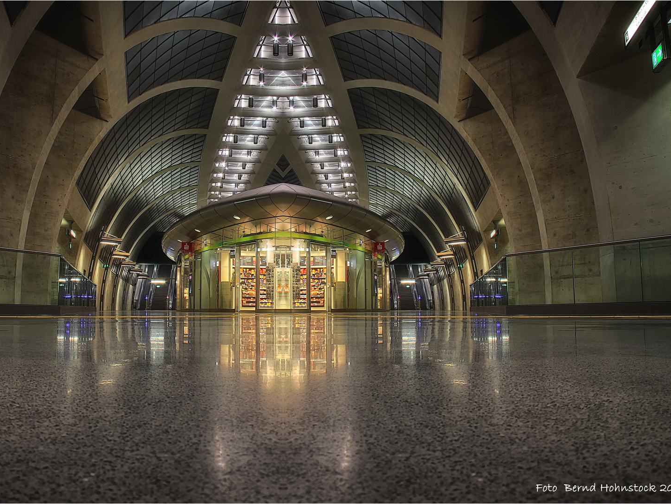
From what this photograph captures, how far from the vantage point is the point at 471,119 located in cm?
2321

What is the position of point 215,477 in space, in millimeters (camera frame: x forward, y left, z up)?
(613, 161, -302)

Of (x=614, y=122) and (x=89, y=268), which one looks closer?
(x=614, y=122)

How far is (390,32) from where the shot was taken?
24.3 meters

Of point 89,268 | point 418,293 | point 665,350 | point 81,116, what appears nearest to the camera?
point 665,350

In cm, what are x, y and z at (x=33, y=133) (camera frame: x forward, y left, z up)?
(1681, 1125, 442)

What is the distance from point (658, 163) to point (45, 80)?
20848 mm

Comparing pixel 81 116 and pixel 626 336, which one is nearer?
pixel 626 336

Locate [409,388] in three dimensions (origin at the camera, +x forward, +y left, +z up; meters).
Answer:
(1.31, -0.21, -0.39)

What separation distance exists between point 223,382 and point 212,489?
0.86 metres

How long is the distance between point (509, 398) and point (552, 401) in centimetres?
10

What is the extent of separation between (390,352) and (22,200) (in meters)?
18.5

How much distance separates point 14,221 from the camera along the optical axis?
1639 cm

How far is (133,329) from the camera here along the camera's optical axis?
472 centimetres

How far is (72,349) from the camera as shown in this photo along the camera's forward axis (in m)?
2.48

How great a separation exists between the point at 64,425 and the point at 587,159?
16339 millimetres

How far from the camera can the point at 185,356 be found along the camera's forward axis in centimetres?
221

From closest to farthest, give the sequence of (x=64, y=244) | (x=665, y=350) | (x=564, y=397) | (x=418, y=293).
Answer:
(x=564, y=397)
(x=665, y=350)
(x=64, y=244)
(x=418, y=293)

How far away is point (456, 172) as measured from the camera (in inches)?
1210

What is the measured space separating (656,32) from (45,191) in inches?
907

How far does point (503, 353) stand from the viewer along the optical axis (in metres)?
2.38

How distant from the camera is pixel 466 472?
0.64m

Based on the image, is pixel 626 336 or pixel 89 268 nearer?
pixel 626 336
